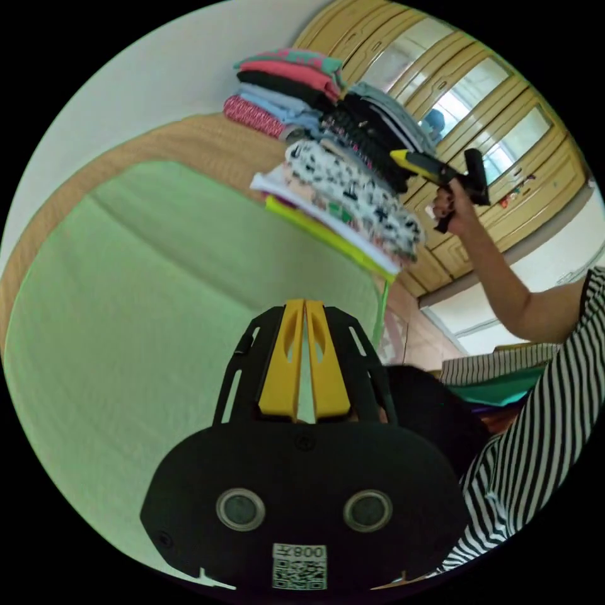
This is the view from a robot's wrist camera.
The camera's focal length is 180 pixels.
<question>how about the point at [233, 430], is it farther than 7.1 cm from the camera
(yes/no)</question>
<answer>no</answer>
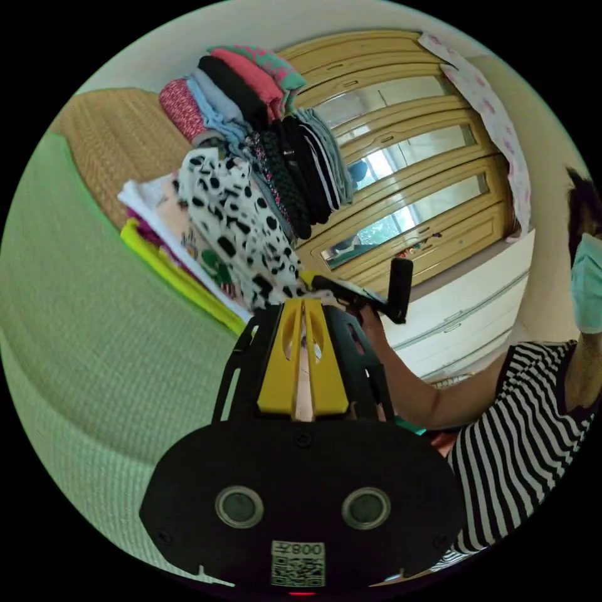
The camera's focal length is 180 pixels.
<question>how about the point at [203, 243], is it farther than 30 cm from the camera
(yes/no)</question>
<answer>no</answer>
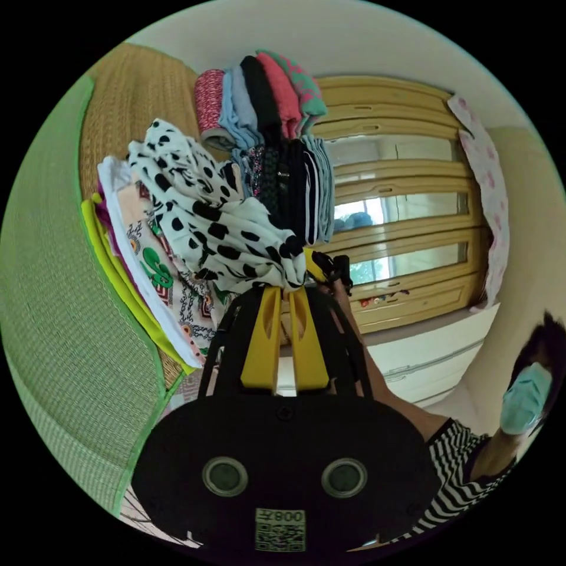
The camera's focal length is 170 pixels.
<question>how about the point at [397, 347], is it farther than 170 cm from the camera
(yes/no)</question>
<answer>no</answer>
